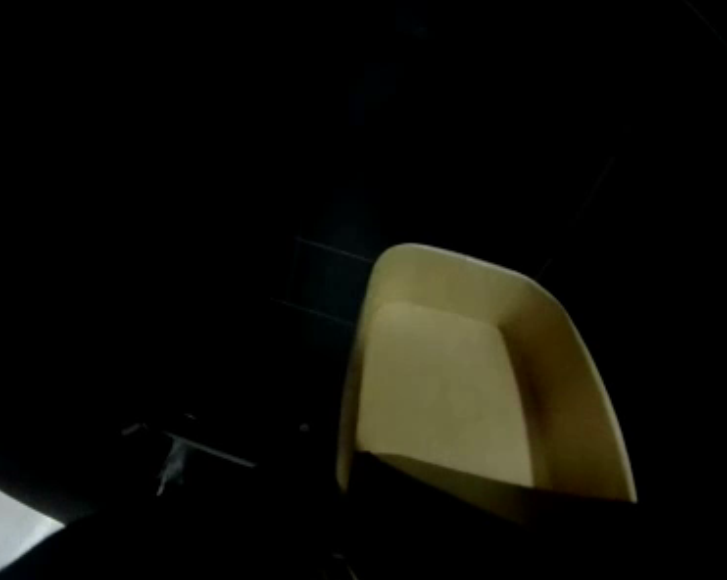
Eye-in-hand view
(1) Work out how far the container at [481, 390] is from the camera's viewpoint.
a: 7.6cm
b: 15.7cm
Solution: b
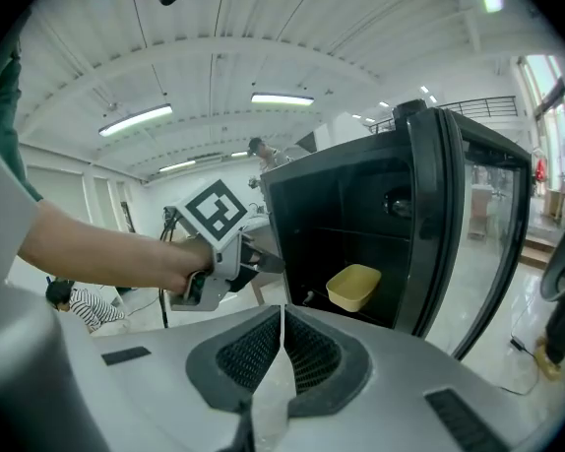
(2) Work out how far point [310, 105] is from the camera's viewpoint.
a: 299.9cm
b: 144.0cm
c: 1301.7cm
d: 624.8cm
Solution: a
